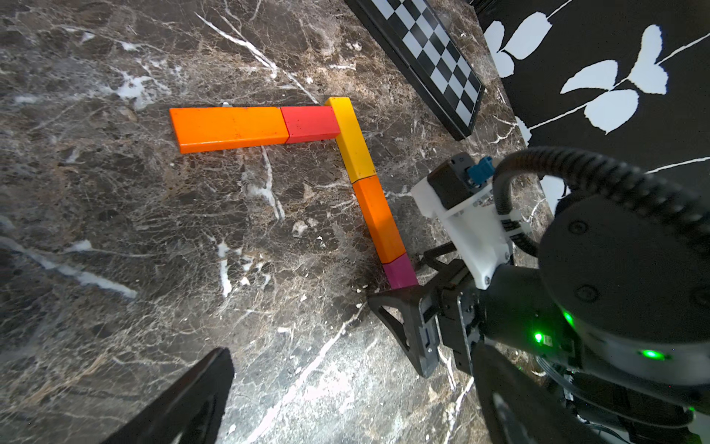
### the move, not forward, that aims the claw at the long orange bar at (x=230, y=128)? Report lengths in centimeters. Number only. Use signs: + is right and down.
[-9.8, -5.5]

### Measure the gap from the fingertips to the yellow bar at (x=352, y=140). Report lengths in centimeters. Number only.
22.3

### lateral offset of the shorter red-orange bar at (x=310, y=123) from the gripper fingers? Report lengths in centimeters. Number only. Positive means right.
-3.9

### What is the projected distance from the fingertips to the short pink bar at (x=399, y=272) along the approach direction? Report lengths in centimeters. Number only.
15.3

